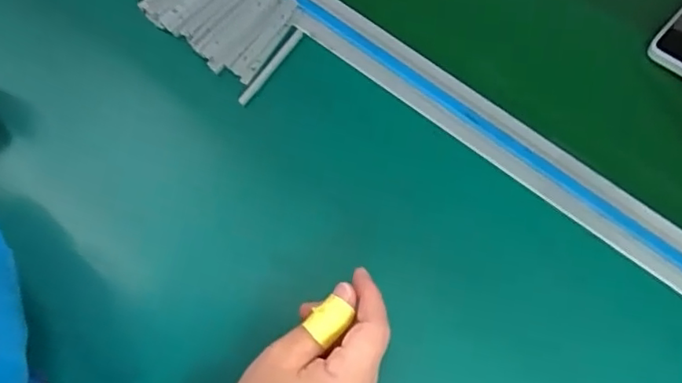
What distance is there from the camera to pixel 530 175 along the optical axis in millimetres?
441

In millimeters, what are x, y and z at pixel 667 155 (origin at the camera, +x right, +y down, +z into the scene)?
(243, -27, 454)

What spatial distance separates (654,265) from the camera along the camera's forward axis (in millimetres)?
422

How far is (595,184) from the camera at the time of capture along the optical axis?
1.443ft

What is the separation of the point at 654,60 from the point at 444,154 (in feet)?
0.611

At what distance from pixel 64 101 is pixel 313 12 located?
0.196m

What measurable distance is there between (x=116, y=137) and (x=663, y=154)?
0.402m

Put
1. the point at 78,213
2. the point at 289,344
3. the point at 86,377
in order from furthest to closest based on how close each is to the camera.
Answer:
the point at 78,213 > the point at 86,377 > the point at 289,344

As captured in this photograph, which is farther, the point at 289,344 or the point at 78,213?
the point at 78,213

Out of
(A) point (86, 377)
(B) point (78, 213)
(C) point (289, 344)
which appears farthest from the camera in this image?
(B) point (78, 213)

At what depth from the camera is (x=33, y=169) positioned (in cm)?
43.2

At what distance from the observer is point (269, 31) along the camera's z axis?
1.496 ft

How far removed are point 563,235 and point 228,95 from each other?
259mm

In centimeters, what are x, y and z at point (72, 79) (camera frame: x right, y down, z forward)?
(-19.9, -8.3, 45.4)

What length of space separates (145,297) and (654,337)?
1.142 ft

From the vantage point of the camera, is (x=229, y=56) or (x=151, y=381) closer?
(x=151, y=381)

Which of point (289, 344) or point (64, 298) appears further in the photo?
point (64, 298)

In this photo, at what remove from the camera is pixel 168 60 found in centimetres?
44.9

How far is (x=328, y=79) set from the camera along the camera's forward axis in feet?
1.488

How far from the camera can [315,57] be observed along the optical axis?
0.458m

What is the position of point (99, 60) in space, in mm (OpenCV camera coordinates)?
(-180, -97, 455)

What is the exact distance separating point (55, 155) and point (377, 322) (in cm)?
26.3

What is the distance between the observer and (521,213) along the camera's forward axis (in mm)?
430
